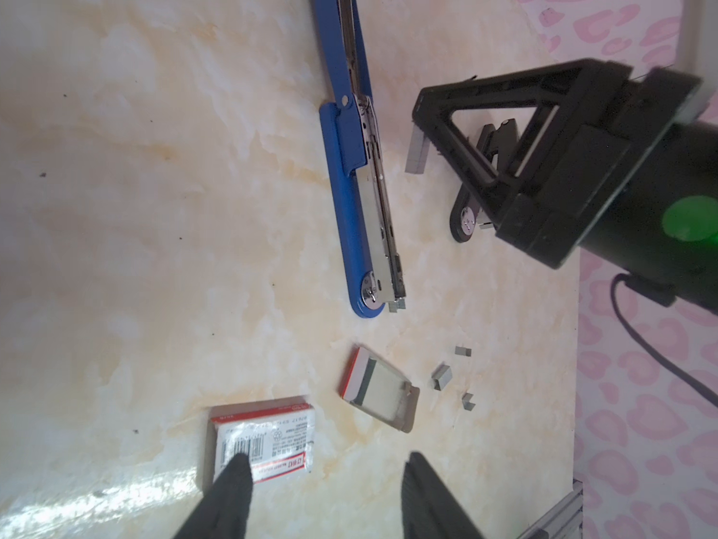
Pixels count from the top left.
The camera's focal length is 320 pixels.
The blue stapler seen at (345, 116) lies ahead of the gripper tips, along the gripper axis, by 18.7 cm.
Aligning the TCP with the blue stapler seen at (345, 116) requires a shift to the right.
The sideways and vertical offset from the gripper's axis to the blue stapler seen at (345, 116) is 1.7 cm right and 8.6 cm up.
